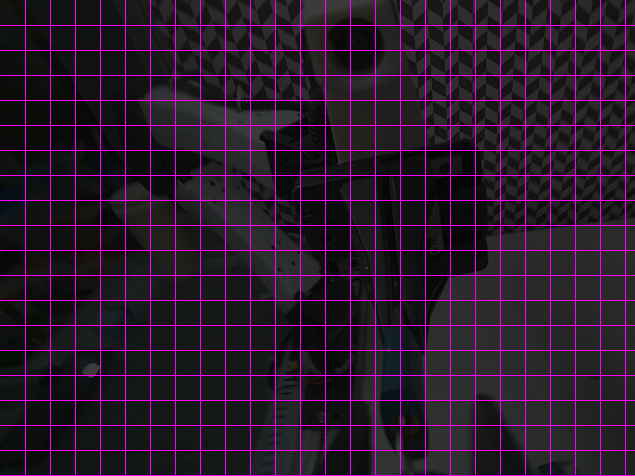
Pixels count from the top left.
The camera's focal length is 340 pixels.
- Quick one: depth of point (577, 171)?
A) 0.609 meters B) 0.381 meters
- A) 0.609 meters
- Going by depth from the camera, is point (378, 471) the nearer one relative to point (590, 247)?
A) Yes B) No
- A) Yes
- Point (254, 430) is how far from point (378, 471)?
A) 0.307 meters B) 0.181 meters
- B) 0.181 meters
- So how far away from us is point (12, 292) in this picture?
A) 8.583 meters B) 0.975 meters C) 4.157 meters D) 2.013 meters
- D) 2.013 meters
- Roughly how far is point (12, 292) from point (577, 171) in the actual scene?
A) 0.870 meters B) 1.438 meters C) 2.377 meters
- C) 2.377 meters
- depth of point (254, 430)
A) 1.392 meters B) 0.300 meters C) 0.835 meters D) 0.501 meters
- D) 0.501 meters
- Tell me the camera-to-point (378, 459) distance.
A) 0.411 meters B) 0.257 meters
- A) 0.411 meters
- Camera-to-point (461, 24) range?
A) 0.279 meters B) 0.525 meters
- B) 0.525 meters
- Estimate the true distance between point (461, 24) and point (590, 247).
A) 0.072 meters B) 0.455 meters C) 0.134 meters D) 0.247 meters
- B) 0.455 meters
